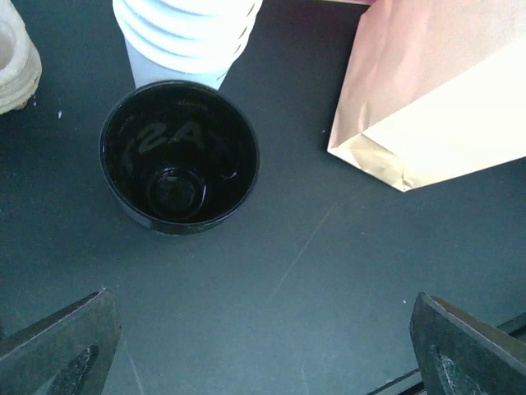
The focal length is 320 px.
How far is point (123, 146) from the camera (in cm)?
20.0
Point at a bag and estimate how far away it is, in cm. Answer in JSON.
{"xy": [431, 109], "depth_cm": 24.5}
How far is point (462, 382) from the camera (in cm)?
7.8
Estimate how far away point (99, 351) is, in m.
0.085
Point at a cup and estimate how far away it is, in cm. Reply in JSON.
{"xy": [179, 152], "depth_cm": 25.9}
